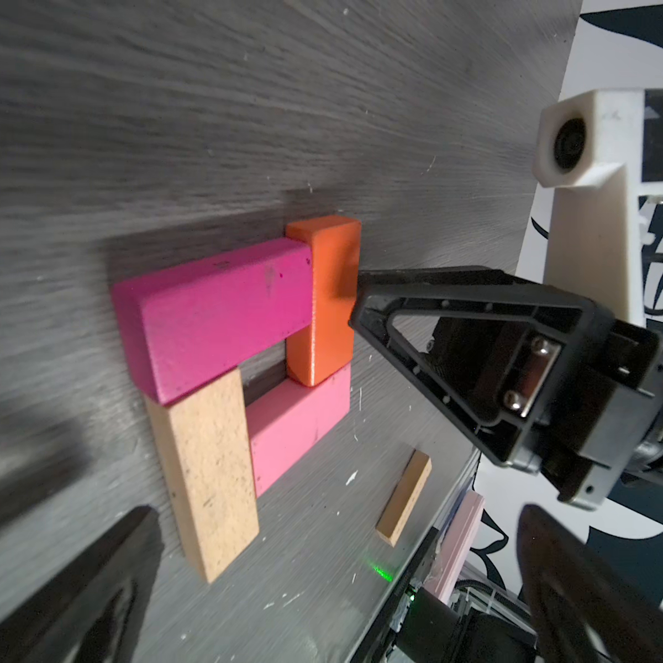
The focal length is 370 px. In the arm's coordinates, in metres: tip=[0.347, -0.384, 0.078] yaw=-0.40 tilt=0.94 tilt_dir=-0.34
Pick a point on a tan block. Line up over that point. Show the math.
Tan block: at (211, 472)
Going straight down, the gripper lands at: (218, 451)
Error right in the image: about -0.003 m
Error up in the image: about -0.006 m
Image right, in the arm's axes = (cos(yaw), sin(yaw)) = (cos(-0.40), sin(-0.40)) = (0.921, -0.389)
Image up, in the arm's axes = (-sin(yaw), cos(yaw)) = (0.389, 0.921)
Move = error right * image right + error up * image up = -0.003 * (0.921, -0.389) + (-0.006) * (0.389, 0.921) = (-0.005, -0.004) m
Target = tip + move = (0.347, -0.384) + (-0.005, -0.004) = (0.342, -0.388) m
Distance to move = sqrt((-0.005)^2 + (-0.004)^2) = 0.006 m
Lined up to begin with (within 0.02 m)? 0.006 < 0.02, so yes
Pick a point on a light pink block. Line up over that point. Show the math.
Light pink block: at (293, 437)
Going straight down, the gripper lands at: (218, 451)
Error right in the image: about 0.035 m
Error up in the image: about -0.018 m (as if seen from straight overhead; perspective puts the point's pixel above the landing spot)
Image right, in the arm's axes = (cos(yaw), sin(yaw)) = (cos(-0.40), sin(-0.40)) = (0.921, -0.389)
Image up, in the arm's axes = (-sin(yaw), cos(yaw)) = (0.389, 0.921)
Move = error right * image right + error up * image up = 0.035 * (0.921, -0.389) + (-0.018) * (0.389, 0.921) = (0.025, -0.030) m
Target = tip + move = (0.347, -0.384) + (0.025, -0.030) = (0.372, -0.414) m
Distance to move = sqrt(0.025^2 + (-0.030)^2) = 0.039 m
Lined up to begin with (within 0.02 m)? 0.039 >= 0.02, so no
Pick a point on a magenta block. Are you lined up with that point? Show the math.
Magenta block: at (219, 317)
Going straight down, the gripper lands at: (218, 451)
Error right in the image: about 0.005 m
Error up in the image: about 0.043 m
Image right, in the arm's axes = (cos(yaw), sin(yaw)) = (cos(-0.40), sin(-0.40)) = (0.921, -0.389)
Image up, in the arm's axes = (-sin(yaw), cos(yaw)) = (0.389, 0.921)
Move = error right * image right + error up * image up = 0.005 * (0.921, -0.389) + 0.043 * (0.389, 0.921) = (0.021, 0.038) m
Target = tip + move = (0.347, -0.384) + (0.021, 0.038) = (0.368, -0.346) m
Distance to move = sqrt(0.021^2 + 0.038^2) = 0.043 m
Lined up (within 0.02 m)? 0.043 >= 0.02, so no
